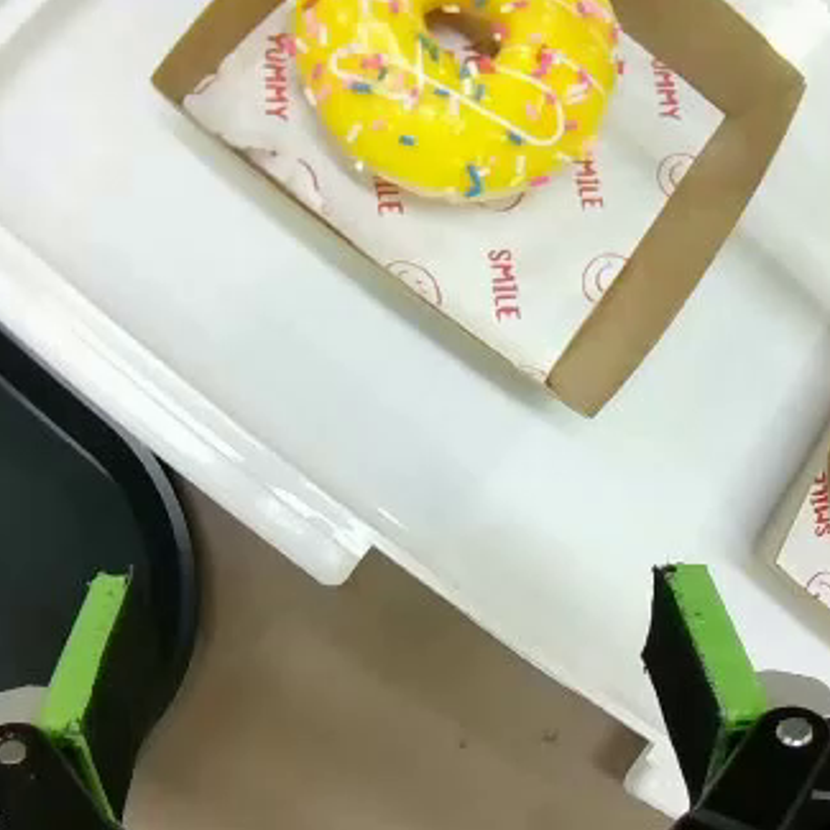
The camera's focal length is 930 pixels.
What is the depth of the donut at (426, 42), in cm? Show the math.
Actual size ~ 8.8 cm
Edges: (294, 42), (614, 42)
Size in pixels = 614 - 294 = 320 px
Depth = focal length * actual size / size in pixels = 930 * 8.8 / 320 = 25.6 cm
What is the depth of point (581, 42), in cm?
24.6
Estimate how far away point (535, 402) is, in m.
0.260
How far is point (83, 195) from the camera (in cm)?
23.9
